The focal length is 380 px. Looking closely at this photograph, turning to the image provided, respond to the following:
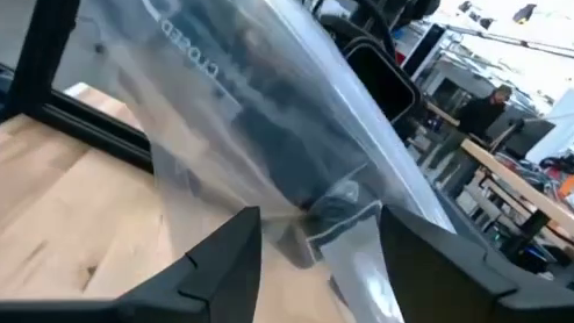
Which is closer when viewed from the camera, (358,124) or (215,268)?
(215,268)

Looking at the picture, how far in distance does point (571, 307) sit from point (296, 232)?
3.20 inches

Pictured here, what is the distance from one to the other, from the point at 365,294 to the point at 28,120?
0.522 metres

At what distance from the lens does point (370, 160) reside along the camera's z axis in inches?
4.35

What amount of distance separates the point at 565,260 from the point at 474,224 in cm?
171.4

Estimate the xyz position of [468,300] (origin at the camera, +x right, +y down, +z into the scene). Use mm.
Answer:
(31, 24, 65)

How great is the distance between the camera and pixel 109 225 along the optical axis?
407 mm

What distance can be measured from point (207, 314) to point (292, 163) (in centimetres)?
6.2

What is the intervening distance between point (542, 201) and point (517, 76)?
152.97 inches

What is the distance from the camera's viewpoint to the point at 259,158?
11.8cm

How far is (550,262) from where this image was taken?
113.67 inches

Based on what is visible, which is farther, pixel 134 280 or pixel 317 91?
pixel 134 280

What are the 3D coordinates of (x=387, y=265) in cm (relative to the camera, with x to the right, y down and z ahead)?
(2.7, 2.8, 10.0)

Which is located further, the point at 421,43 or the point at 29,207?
the point at 421,43

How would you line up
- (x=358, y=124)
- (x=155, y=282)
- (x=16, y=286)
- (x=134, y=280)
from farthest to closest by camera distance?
1. (x=134, y=280)
2. (x=16, y=286)
3. (x=358, y=124)
4. (x=155, y=282)

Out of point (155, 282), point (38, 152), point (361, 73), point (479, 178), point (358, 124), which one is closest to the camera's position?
point (155, 282)

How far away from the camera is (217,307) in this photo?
0.067 meters

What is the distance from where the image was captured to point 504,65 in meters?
4.611

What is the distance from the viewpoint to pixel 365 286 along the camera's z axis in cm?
11.9

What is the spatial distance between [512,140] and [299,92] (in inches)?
172.65

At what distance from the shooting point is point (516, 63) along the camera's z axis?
14.824 ft

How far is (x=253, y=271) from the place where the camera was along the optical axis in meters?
0.095

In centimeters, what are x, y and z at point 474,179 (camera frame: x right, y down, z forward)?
(96.7, 9.3, 194.1)
